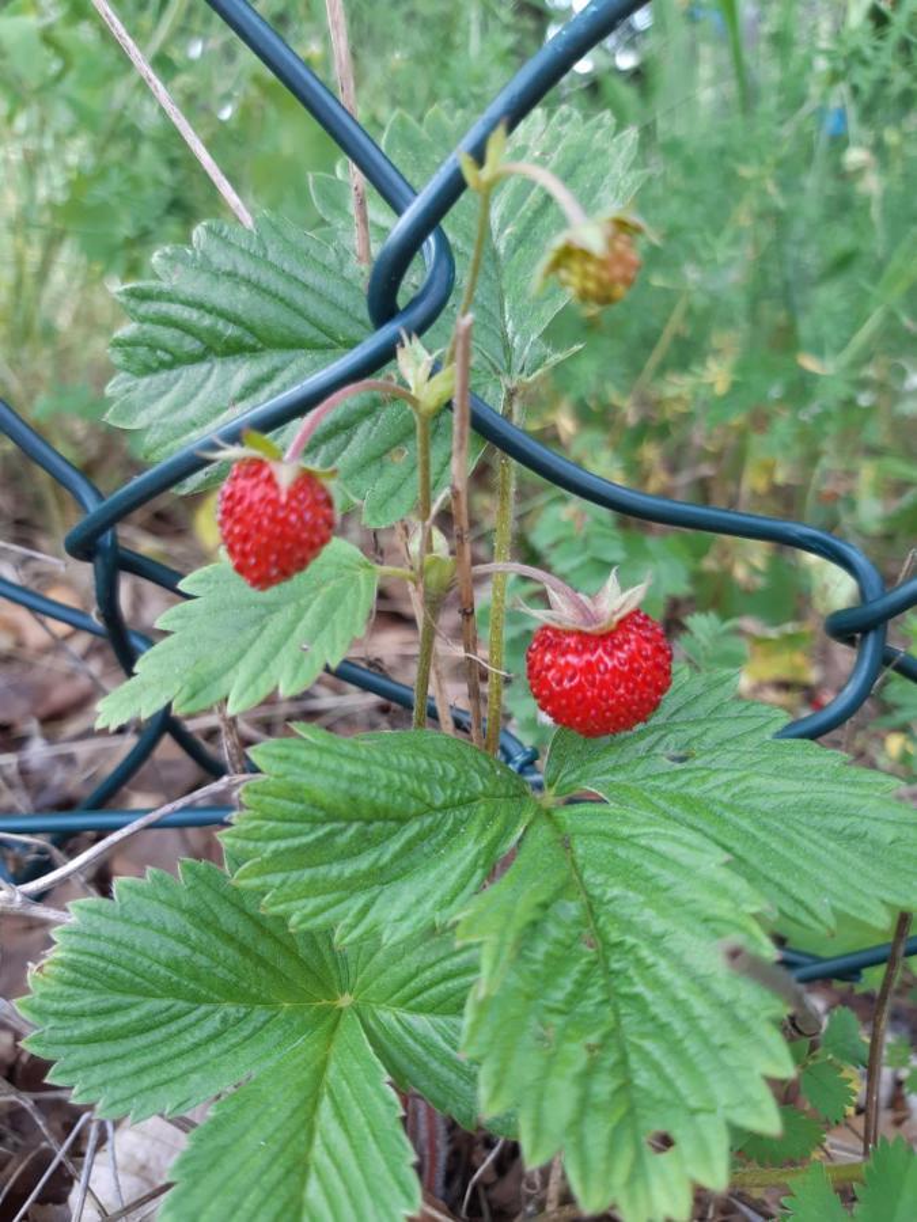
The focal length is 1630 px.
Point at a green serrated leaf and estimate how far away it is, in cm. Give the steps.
Pixel: (372, 828)
Endpoints: (228, 845), (535, 807)
Apparent span = √((535 − 228)² + (845 − 807)²) = 309 px
True span ≈ 2.9 cm
Distance = focal length × true span / apparent span = 1630 × 2.9 / 309 = 15.3 cm
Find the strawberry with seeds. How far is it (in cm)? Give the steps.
Pixel: (595, 656)
Endpoints: (527, 565), (641, 721)
Apparent span = √((641 − 527)² + (721 − 565)²) = 193 px
True span ≈ 1.9 cm
Distance = focal length × true span / apparent span = 1630 × 1.9 / 193 = 16.0 cm
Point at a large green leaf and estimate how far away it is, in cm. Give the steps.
Pixel: (319, 307)
Endpoints: (108, 417), (633, 177)
Apparent span = √((633 − 108)² + (417 − 177)²) = 577 px
True span ≈ 6.2 cm
Distance = focal length × true span / apparent span = 1630 × 6.2 / 577 = 17.5 cm
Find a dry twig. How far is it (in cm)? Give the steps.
Pixel: (121, 837)
Endpoints: (18, 894), (246, 774)
Apparent span = √((246 − 18)² + (894 − 774)²) = 258 px
True span ≈ 3.0 cm
Distance = focal length × true span / apparent span = 1630 × 3.0 / 258 = 19.0 cm
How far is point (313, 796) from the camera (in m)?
0.153
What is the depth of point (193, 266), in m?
0.172
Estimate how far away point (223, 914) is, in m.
0.178
